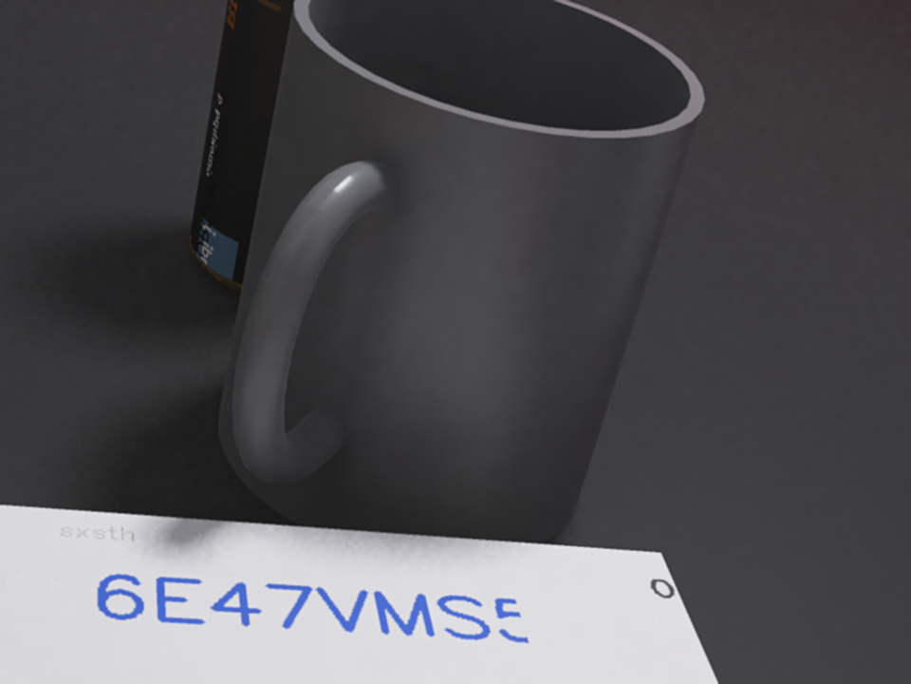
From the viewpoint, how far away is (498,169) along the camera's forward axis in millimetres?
324

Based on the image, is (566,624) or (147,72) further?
(147,72)

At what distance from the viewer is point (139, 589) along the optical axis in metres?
0.30

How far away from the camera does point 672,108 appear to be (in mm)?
373

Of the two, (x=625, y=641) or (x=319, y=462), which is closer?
(x=625, y=641)

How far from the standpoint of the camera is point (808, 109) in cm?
69.3

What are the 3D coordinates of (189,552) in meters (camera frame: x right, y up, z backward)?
(-0.050, -0.039, -0.316)

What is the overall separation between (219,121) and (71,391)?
86 millimetres

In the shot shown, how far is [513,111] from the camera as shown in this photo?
40.9cm

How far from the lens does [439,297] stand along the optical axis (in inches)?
13.33

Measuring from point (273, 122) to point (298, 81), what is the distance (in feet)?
0.07

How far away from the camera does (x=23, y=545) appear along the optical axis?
30.7 cm

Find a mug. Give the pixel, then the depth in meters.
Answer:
[449,261], 0.335 meters

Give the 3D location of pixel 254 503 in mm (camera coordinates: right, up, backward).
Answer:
(-45, -36, -377)

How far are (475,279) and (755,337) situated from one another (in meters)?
0.19

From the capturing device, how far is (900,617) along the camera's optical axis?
1.294 feet

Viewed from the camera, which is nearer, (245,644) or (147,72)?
(245,644)

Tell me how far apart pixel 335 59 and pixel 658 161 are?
0.07 meters
